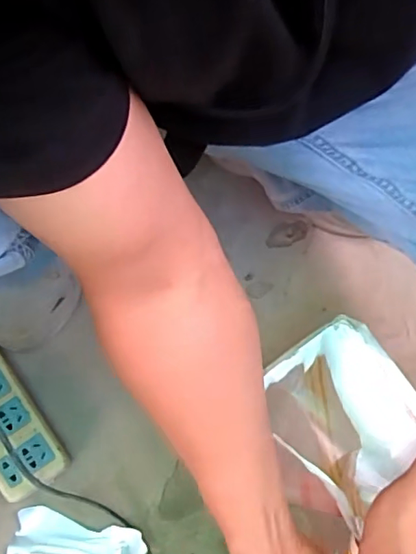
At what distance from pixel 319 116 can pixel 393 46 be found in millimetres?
57

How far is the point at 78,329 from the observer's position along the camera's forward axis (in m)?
0.628

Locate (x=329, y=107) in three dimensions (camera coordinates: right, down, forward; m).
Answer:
(0.066, -0.093, 0.309)

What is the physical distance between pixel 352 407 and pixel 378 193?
20.7cm

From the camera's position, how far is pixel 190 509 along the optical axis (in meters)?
0.588

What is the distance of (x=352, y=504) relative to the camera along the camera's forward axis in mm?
438

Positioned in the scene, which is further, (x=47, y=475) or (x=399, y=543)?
(x=47, y=475)

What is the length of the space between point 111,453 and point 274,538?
0.248m

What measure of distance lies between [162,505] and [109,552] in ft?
0.252

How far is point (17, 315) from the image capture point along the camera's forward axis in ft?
1.955

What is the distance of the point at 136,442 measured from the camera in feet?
1.964

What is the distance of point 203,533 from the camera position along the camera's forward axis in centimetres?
58.3

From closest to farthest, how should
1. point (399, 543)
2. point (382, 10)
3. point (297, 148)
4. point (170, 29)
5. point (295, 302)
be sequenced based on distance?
1. point (170, 29)
2. point (382, 10)
3. point (399, 543)
4. point (297, 148)
5. point (295, 302)

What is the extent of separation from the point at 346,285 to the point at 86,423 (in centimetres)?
37.6

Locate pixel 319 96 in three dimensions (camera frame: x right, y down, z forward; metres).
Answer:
(0.058, -0.093, 0.294)

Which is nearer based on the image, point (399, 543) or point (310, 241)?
point (399, 543)

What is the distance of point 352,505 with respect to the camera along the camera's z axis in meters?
0.436

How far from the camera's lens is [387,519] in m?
0.353

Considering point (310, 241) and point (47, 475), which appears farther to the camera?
point (310, 241)

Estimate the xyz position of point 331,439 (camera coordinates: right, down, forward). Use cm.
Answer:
(12.2, 16.4, 51.8)

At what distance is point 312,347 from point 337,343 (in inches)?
0.93

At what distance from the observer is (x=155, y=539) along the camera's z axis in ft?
1.834

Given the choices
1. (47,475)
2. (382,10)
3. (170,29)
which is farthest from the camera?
(47,475)
